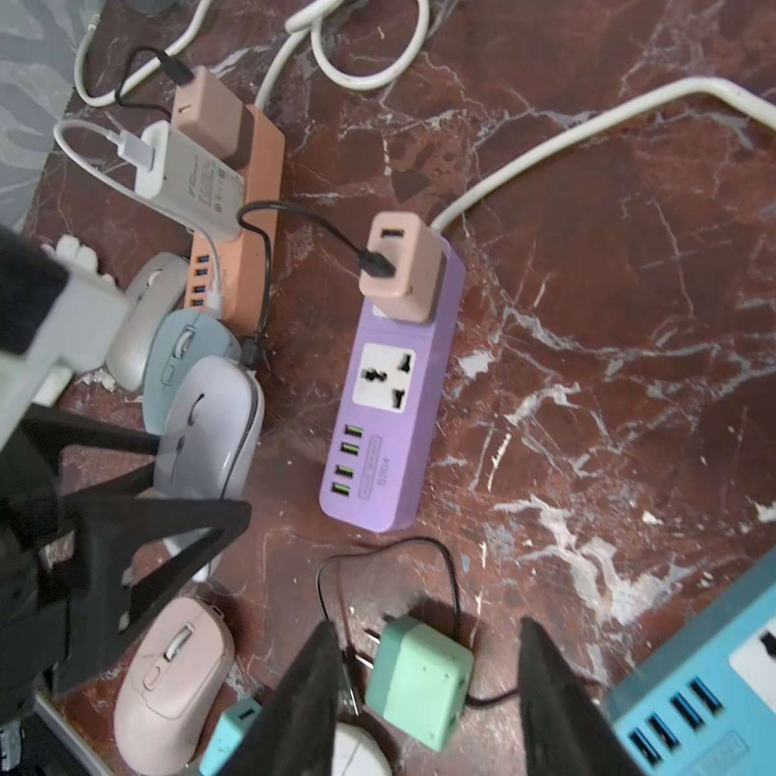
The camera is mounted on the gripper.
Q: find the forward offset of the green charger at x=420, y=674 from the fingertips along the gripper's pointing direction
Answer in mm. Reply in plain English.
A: Close to 72 mm.
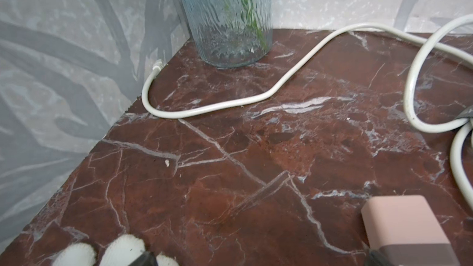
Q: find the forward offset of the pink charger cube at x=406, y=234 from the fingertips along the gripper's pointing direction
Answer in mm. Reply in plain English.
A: Close to 31 mm.
